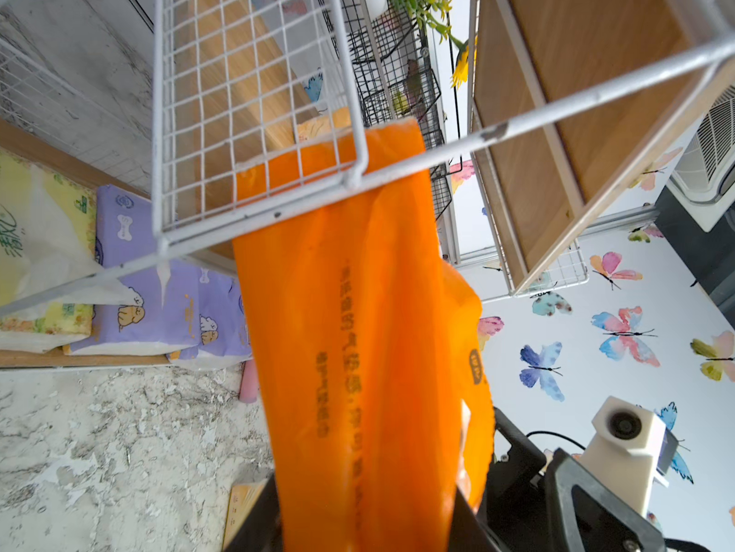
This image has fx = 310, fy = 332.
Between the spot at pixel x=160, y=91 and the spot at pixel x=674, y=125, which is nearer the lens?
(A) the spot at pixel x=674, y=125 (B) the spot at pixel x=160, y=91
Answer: A
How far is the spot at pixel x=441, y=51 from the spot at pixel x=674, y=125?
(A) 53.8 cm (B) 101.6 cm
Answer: A
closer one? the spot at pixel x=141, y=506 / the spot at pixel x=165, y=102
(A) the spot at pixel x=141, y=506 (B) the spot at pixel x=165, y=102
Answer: B
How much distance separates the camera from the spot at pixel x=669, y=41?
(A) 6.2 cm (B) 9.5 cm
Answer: B
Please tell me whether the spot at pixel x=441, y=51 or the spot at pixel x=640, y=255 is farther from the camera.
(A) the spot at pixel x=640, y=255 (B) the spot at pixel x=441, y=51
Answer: A
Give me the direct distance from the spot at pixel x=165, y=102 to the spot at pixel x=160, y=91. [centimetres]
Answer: 0.4 cm.
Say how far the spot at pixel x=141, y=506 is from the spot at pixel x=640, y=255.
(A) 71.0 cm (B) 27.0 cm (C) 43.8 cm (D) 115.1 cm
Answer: D
